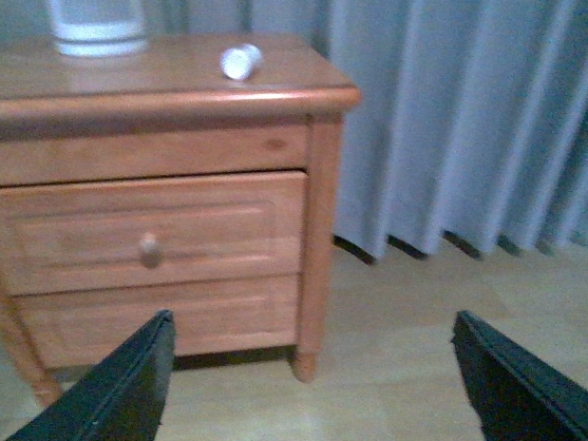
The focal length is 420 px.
Prompt: What's the z-distance of the medicine bottle located at 239,61 from the camera? Use inches. Leave out the unit.
Response: 17.5

Prompt: How far from the camera would you say the white ribbed canister located at 95,16 is? Use inches. Leave out the unit.
Response: 22.2

Prompt: How far is the surface at 327,222 from where the picture was taken? Use inches. Leave out the unit.
Response: 21.0

